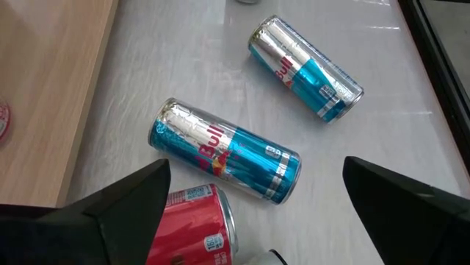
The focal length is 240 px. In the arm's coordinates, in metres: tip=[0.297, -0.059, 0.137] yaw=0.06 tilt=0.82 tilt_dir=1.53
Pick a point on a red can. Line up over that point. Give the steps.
Red can: pixel (194, 221)
Spot straight below the gripper: (235, 204)
Gap right in the picture ≈ -0.030 m
Gap up in the picture ≈ -0.013 m
Picture right, in the arm's axes = (cos(yaw), sin(yaw)) = (cos(0.06), sin(0.06)) = (0.998, 0.060)
Picture up, in the arm's axes = (-sin(yaw), cos(yaw)) = (-0.060, 0.998)
Move = gap right × picture right + gap up × picture up = -0.030 × (0.998, 0.060) + (-0.013) × (-0.060, 0.998) = (-0.029, -0.015) m
Target = tip + move = (0.297, -0.059) + (-0.029, -0.015) = (0.268, -0.074) m
Distance to move = √((-0.029)² + (-0.015)²) = 0.033 m
Lined up already (within 0.02 m)? 0.033 ≥ 0.02, so no
